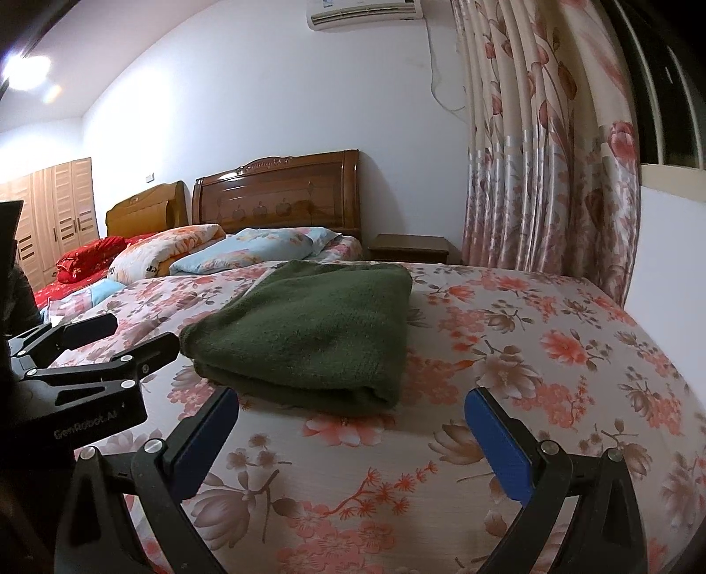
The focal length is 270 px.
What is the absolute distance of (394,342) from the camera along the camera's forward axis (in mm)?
220

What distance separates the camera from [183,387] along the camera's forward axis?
250 mm

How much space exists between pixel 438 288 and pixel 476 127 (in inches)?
45.08

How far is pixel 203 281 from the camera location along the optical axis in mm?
529

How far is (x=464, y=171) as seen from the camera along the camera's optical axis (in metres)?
1.492

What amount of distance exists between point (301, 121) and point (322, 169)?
0.440 m

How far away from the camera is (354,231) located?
1779 mm

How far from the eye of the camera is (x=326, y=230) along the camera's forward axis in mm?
1608

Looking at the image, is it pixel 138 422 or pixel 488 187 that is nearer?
pixel 138 422

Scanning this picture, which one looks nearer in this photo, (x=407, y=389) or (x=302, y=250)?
(x=407, y=389)

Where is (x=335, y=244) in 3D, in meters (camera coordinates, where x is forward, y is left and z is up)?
(1.551, 0.090, 0.368)

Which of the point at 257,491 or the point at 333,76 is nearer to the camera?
the point at 257,491

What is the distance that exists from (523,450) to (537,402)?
192mm

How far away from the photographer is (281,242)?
1190 mm

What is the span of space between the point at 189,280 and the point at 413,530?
620 mm

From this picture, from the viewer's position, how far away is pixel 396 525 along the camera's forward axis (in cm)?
13.0

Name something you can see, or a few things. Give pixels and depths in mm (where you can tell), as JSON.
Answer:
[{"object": "red blanket", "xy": [88, 261]}, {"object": "wardrobe", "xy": [58, 212]}, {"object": "wooden headboard", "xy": [277, 189], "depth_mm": 1792}, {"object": "nightstand", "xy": [410, 247], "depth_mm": 1539}, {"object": "green knit", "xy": [308, 331], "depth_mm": 219}, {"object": "air conditioner", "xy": [366, 13]}]

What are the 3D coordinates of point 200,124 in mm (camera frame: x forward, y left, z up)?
(1734, 1342, 1633)
